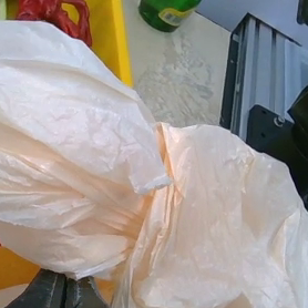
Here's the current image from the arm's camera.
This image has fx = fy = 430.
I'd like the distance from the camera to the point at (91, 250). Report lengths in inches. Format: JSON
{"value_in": 4.4}
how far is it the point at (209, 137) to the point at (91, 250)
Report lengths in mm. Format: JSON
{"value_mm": 64}
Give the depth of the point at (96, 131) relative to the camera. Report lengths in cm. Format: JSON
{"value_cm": 11.3}
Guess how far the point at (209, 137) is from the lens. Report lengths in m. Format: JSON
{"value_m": 0.156}
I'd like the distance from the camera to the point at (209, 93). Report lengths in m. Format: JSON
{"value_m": 0.549}
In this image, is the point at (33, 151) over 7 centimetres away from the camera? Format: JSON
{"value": true}
